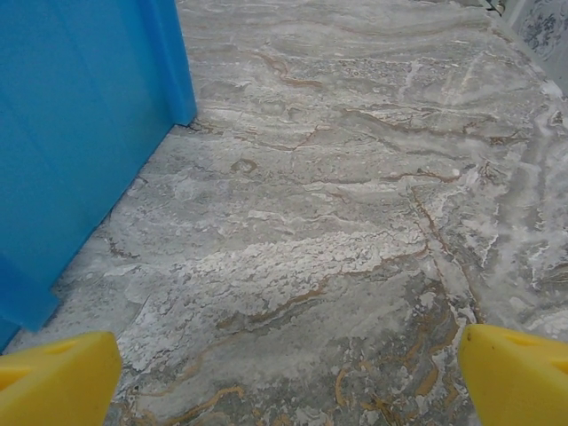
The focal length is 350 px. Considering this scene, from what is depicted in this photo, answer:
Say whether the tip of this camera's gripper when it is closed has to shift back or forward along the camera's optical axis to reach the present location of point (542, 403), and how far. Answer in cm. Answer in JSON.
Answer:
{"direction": "back", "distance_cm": 2.8}

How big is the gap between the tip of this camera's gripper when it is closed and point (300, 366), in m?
0.05

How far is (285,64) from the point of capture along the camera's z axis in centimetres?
26.8

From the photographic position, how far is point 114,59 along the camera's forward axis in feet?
0.49

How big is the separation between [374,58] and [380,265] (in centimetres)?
18.6

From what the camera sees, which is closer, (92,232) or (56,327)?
(56,327)

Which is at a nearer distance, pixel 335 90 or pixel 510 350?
pixel 510 350

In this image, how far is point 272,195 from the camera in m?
0.19

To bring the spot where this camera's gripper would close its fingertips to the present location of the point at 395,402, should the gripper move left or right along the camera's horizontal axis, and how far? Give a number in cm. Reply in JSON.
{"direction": "right", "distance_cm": 4.1}

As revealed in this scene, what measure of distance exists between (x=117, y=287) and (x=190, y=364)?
0.05m

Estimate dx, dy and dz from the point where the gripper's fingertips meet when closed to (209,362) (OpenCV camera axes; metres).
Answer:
(-0.032, 0.025, 0.046)

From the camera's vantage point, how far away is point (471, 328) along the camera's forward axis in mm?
89

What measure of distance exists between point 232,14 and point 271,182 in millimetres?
207

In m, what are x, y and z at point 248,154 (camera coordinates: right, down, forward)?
(-0.022, -0.035, 0.209)

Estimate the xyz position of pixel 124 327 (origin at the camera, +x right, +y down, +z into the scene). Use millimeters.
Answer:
(-69, 49, 147)

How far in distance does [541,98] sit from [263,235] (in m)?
0.23

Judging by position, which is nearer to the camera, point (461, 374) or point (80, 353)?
point (80, 353)

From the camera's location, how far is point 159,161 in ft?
0.68

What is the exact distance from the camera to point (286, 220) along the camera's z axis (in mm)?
181

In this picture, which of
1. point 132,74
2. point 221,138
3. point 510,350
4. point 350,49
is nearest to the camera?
point 510,350

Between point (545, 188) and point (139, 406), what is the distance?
23.0 cm

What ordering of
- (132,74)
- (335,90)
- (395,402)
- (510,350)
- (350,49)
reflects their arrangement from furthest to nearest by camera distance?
(350,49), (335,90), (132,74), (395,402), (510,350)

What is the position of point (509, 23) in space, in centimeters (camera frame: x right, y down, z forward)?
(26.0, -22.0, 39.8)

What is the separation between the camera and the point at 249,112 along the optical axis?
0.23 metres

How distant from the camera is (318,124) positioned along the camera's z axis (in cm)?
22.6

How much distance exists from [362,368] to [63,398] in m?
0.10

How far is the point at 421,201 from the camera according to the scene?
0.621ft
